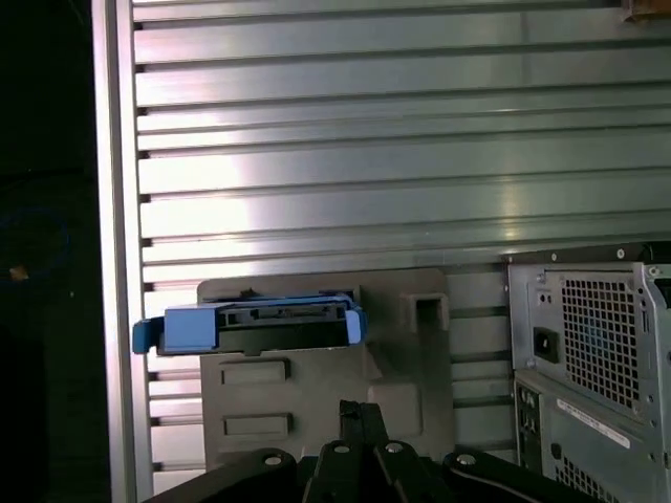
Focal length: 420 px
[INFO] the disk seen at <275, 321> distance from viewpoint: 21.5 cm
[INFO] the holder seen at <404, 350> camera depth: 36.3 cm
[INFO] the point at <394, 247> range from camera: 37.2 cm
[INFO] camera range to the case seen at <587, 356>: 27.7 cm
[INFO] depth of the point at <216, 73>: 37.4 cm
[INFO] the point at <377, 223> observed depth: 37.2 cm
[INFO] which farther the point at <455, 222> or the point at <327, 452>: The point at <455, 222>
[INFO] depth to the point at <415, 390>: 22.4 cm
